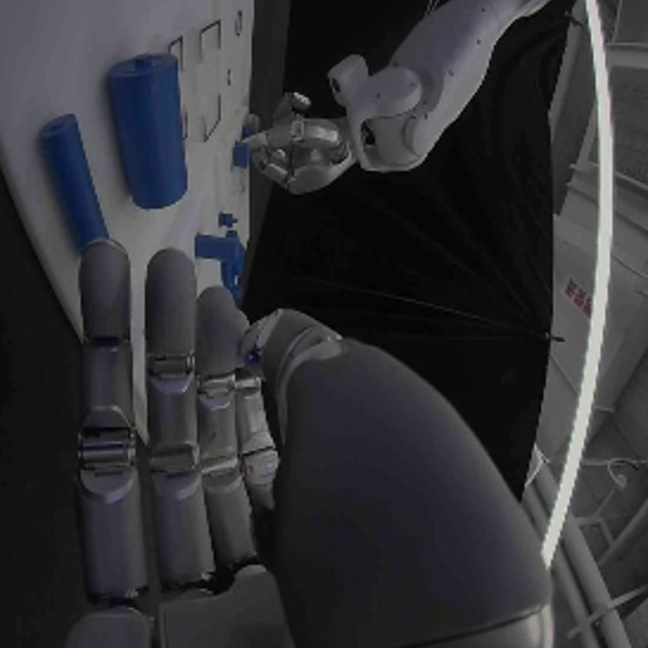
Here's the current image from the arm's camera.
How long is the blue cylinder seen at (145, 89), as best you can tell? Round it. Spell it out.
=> Six centimetres.
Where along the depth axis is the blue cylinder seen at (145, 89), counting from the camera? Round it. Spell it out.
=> Eleven centimetres.
